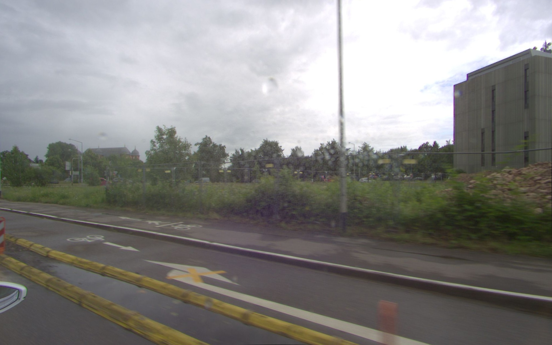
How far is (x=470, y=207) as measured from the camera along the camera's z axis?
6.08 meters

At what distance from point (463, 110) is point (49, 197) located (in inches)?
3115

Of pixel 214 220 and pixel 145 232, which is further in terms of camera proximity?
pixel 214 220

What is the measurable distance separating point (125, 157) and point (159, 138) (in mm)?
7352

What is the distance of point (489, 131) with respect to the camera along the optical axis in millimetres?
61494

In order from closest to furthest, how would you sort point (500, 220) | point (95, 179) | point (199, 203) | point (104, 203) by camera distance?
1. point (500, 220)
2. point (199, 203)
3. point (104, 203)
4. point (95, 179)

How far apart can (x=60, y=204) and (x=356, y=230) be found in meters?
16.0

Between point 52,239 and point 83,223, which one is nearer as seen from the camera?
point 52,239

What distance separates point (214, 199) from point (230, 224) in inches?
94.4

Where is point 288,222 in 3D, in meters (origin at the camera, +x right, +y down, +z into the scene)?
(0.37, 1.31, 8.53)

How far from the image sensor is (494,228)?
594cm

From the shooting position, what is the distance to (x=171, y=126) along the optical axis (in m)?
22.0

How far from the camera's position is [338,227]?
7.59 m

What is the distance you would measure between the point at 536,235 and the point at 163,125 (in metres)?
21.6

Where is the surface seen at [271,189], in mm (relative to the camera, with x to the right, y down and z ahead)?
(-167, 389, 9534)

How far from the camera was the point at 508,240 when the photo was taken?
5.99 m

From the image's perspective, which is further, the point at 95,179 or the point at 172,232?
the point at 95,179

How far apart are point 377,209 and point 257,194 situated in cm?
382

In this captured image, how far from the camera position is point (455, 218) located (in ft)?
21.4

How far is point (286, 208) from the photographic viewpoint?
8545 millimetres

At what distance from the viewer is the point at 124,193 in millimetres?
13573

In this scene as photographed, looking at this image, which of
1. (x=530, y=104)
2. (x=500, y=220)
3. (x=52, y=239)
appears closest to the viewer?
(x=500, y=220)

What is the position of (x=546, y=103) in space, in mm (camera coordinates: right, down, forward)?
(51444, -13578, 53655)
